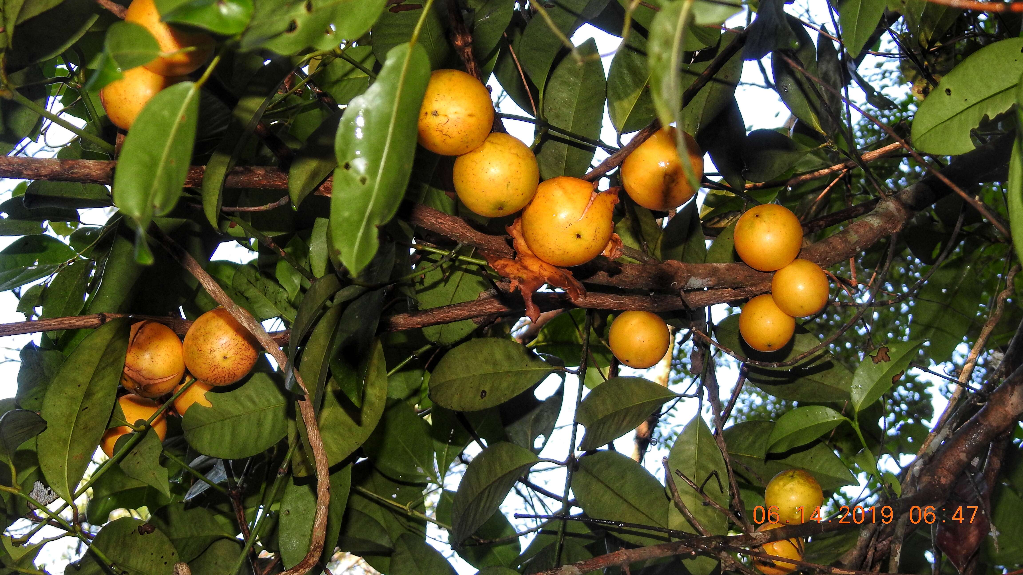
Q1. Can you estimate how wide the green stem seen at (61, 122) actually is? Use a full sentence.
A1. The span of the green stem seen at (61, 122) from edge to edge is 0.003m.

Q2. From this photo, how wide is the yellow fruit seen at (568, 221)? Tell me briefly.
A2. Width-wise, the yellow fruit seen at (568, 221) comes in at 0.039m.

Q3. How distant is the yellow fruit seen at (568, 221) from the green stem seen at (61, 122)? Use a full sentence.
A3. A straight line from the green stem seen at (61, 122) to the yellow fruit seen at (568, 221) would be 0.207m long.

